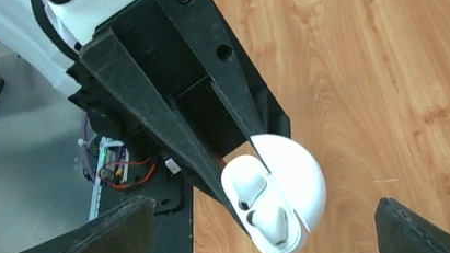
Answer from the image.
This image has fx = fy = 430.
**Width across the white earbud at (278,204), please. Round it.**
about 4 cm

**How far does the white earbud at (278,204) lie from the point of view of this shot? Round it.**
about 17 cm

